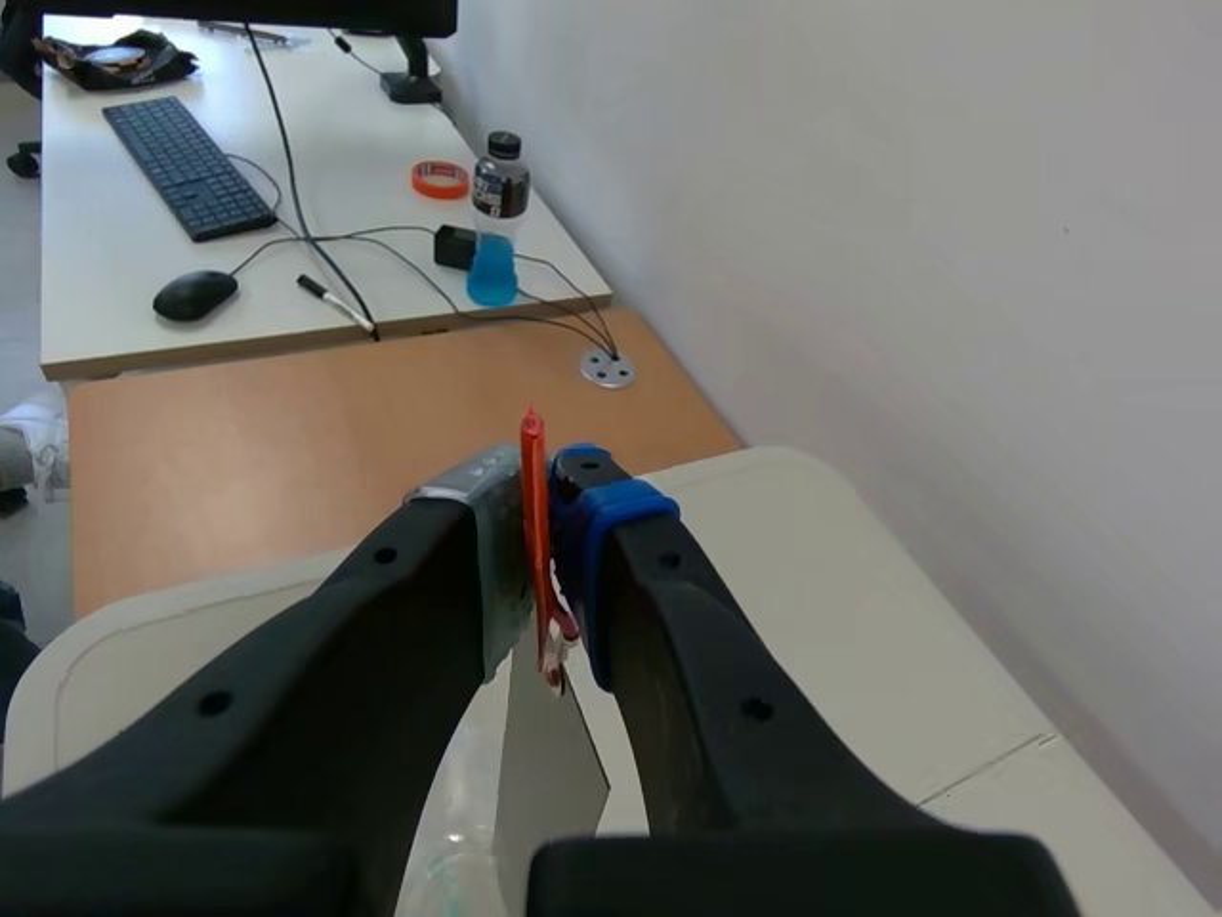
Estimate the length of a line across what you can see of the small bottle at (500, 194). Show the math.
Physical size ≈ 22.5 cm
Endpoints: (496, 306), (503, 133)
Size in the image = √((503 - 496)² + (306 - 133)²) = 173 px
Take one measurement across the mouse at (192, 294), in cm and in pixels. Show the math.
Physical size ≈ 8.8 cm
Endpoints: (164, 316), (222, 273)
Size in the image = √((222 - 164)² + (316 - 273)²) = 72 px
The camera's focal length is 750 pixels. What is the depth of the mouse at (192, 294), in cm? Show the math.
Distance from the camera = focal length × physical size / size in the image = 750 × 8.8 / 72 = 91.7 cm
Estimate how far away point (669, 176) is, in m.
0.93
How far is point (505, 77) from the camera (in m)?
1.26
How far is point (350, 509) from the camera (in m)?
0.75
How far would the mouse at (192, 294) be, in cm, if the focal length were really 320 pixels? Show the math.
Distance from the camera = focal length × physical size / size in the image = 320 × 8.8 / 72 = 39.1 cm
